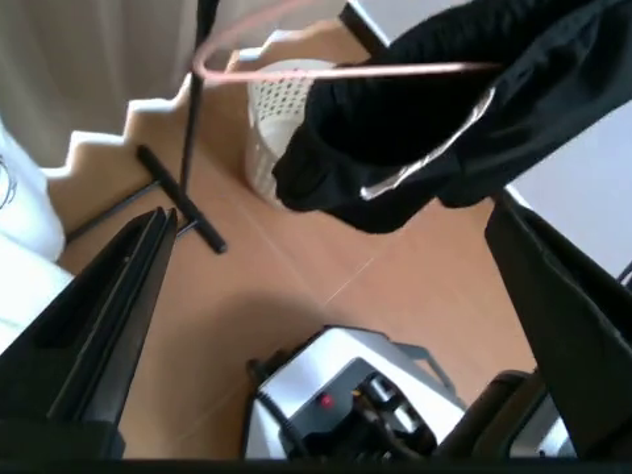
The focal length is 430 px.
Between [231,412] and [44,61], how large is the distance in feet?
3.21

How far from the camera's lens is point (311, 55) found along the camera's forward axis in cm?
166.4

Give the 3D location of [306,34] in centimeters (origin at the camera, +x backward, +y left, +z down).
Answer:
(-169.4, 4.3, -80.1)

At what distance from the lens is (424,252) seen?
5.191 ft

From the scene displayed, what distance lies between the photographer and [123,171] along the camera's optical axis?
1287 millimetres

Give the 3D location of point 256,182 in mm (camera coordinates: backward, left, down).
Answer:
(-1327, 189, -171)

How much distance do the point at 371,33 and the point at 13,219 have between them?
1494mm

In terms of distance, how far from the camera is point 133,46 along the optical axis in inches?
39.68

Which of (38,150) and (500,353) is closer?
(38,150)

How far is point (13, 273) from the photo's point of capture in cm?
41.8

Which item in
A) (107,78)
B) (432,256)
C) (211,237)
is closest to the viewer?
(107,78)

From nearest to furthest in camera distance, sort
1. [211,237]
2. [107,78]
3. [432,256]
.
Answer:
[107,78] → [211,237] → [432,256]

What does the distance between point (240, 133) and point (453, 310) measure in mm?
971

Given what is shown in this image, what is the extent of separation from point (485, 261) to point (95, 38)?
1.43 m

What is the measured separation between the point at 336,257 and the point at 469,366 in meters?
0.58

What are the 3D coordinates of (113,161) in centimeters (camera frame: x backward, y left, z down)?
(-128.8, 62.1, -23.3)

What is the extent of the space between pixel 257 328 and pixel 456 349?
0.69m

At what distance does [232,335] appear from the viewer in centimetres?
126.9

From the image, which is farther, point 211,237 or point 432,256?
point 432,256

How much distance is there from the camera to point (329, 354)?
1062 mm

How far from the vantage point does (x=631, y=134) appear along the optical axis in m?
1.24

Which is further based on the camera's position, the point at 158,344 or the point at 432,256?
the point at 432,256

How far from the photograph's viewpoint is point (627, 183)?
1.32 m
